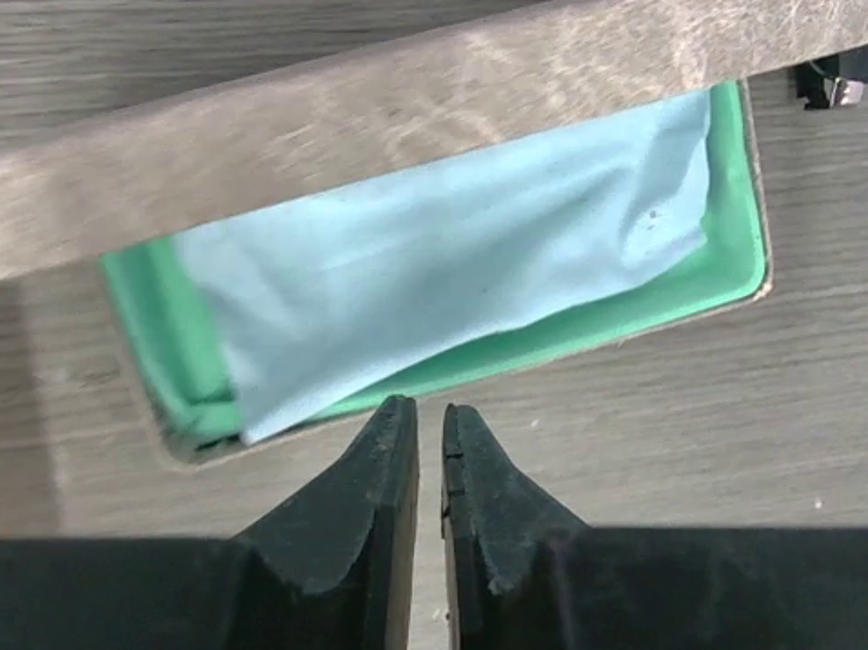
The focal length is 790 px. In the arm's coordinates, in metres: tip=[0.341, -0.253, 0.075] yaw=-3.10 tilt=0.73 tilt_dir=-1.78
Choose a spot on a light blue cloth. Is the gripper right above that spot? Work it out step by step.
Light blue cloth: pixel (409, 262)
Going straight down, the gripper lands at: (390, 372)
Gap right in the image ~ 0.006 m
Gap up in the image ~ 0.026 m
Image right, in the arm's axes = (cos(yaw), sin(yaw)) = (cos(-3.10), sin(-3.10)) = (-0.999, -0.042)
Image up, in the arm's axes = (-sin(yaw), cos(yaw)) = (0.042, -0.999)
Move = gap right * image right + gap up * image up = 0.006 * (-0.999, -0.042) + 0.026 * (0.042, -0.999) = (-0.005, -0.026) m
Goal = tip + move = (0.341, -0.253) + (-0.005, -0.026) = (0.336, -0.279) m
Distance to move = sqrt((-0.005)**2 + (-0.026)**2) = 0.026 m
Lined up (within 0.02 m)? 0.026 >= 0.02, so no
